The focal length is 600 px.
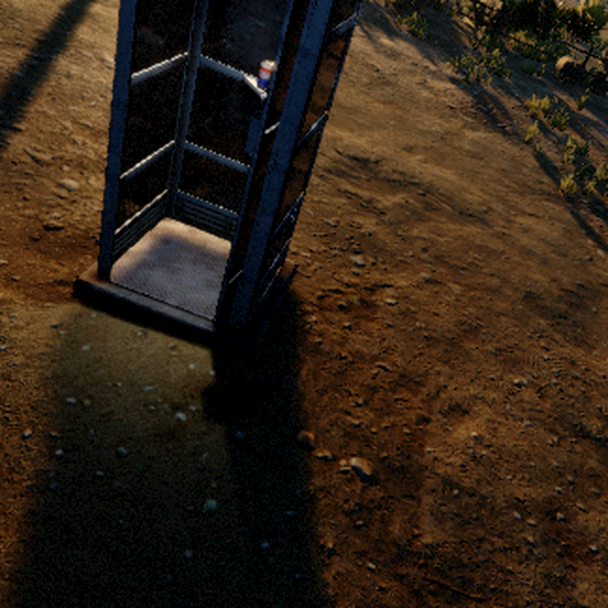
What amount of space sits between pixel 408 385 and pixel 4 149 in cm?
374

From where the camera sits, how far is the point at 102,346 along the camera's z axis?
383 centimetres

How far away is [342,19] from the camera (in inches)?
132

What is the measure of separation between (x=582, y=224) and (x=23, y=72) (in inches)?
273

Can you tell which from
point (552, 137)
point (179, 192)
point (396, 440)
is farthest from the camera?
point (552, 137)

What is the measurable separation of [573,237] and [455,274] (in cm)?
278

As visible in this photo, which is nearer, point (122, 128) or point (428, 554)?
point (428, 554)

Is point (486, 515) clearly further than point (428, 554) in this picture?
Yes

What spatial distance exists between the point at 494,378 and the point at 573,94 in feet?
43.7

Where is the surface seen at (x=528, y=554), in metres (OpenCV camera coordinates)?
(1.33, 1.47, 3.30)

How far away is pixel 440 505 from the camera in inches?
135

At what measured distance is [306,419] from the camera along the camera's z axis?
147 inches

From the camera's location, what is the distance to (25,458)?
3120 millimetres

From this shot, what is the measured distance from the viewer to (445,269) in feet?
19.1

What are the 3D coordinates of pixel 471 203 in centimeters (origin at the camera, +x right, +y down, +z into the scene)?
(214, -124, 735)

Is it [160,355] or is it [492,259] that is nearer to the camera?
[160,355]

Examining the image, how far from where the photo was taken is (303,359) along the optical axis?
4175 mm

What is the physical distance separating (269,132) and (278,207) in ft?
1.35

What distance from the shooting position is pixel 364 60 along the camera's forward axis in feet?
36.3

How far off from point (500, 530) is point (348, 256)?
9.47 feet

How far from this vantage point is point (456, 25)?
17.5 meters

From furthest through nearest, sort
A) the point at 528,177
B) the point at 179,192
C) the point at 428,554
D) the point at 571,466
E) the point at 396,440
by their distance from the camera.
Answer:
the point at 528,177
the point at 179,192
the point at 571,466
the point at 396,440
the point at 428,554

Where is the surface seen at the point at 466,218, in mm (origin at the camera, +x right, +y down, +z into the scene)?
(1969, -1006, 6999)
